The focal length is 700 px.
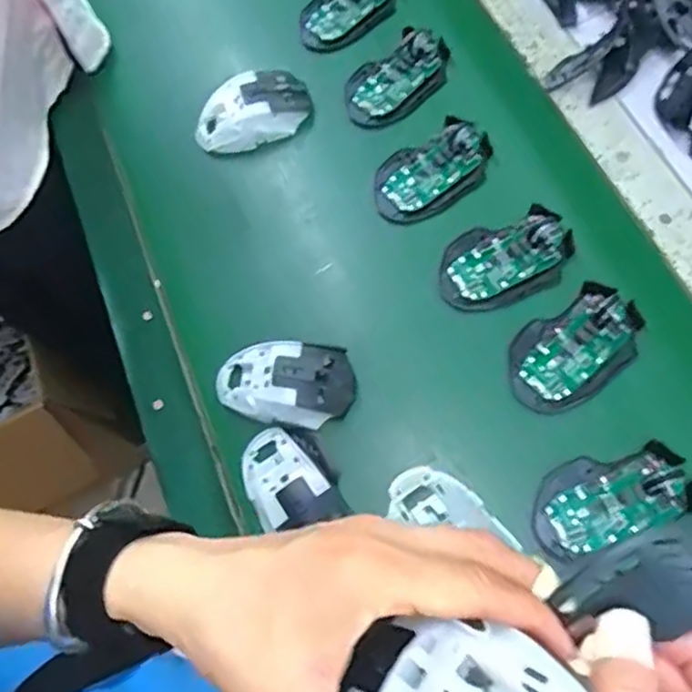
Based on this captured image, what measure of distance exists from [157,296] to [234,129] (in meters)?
0.178

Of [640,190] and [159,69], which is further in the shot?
[159,69]

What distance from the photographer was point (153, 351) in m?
0.625

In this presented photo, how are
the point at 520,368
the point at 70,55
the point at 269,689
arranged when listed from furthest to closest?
the point at 70,55 > the point at 520,368 > the point at 269,689

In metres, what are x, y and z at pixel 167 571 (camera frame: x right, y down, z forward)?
(-0.065, 0.082, 0.254)

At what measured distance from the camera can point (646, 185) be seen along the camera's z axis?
0.601 metres

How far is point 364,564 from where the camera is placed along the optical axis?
0.760ft

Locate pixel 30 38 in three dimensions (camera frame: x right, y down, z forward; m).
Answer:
(-0.304, -0.296, 0.670)

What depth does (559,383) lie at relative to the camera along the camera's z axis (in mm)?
544

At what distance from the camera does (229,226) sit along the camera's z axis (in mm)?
676

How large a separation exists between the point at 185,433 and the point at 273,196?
0.242 meters

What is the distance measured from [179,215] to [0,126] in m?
0.177

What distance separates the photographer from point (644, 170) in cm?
60.7

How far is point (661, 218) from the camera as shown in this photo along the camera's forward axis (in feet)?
1.932

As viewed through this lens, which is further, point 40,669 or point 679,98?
point 679,98

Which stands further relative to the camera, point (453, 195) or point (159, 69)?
point (159, 69)

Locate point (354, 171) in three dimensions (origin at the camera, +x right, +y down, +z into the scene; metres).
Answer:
(0.008, -0.162, 0.647)

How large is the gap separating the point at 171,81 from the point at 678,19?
0.504 meters

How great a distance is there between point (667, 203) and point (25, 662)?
1.889 feet

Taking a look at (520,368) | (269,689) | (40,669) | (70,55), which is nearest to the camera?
(269,689)

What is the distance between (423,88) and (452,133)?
0.070 m

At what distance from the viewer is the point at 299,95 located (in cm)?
68.1

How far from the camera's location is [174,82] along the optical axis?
0.738m
